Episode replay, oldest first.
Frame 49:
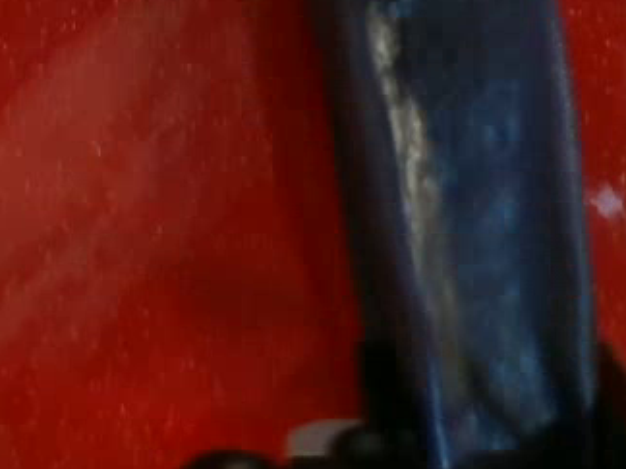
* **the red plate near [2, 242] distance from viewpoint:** 202mm
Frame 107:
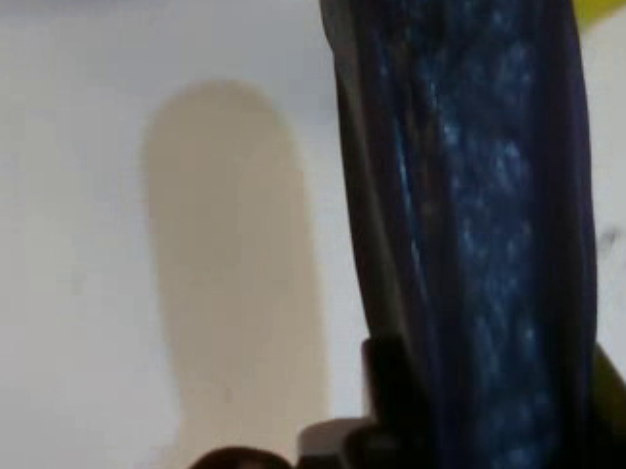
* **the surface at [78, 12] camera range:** 348mm
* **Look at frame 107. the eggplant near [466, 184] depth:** 150mm
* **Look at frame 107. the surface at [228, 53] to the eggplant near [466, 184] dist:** 210mm
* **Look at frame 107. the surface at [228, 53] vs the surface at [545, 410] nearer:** the surface at [545, 410]
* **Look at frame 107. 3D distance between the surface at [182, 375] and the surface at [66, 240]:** 52mm
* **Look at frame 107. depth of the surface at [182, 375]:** 330mm
